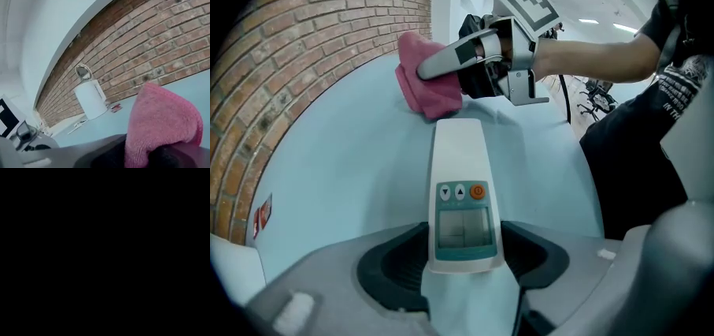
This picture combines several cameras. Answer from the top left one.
[request] What's the distance to the point at 180,17 from the camera position in cm?
[reply] 32.8 cm
[request] What depth does the camera see the cloth seen at 160,125 at in cm?
[reply] 6.5 cm
[request] camera distance: the point at 60,82 less than the point at 89,34? True or false?
[reply] false
[request] How far is it from the point at 60,82 over to the cloth seen at 160,125 in cm?
[reply] 135.6 cm
[request] At what distance from the camera does the point at 206,51 appear in cm?
[reply] 27.7 cm
[request] Does the point at 112,66 sit beyond the 100 cm mark from the camera? True or false?
[reply] false
[request] distance from camera to the point at 187,49 in cm?
[reply] 34.5 cm
[request] Estimate depth: the point at 207,68. [cm]
[reply] 28.8 cm
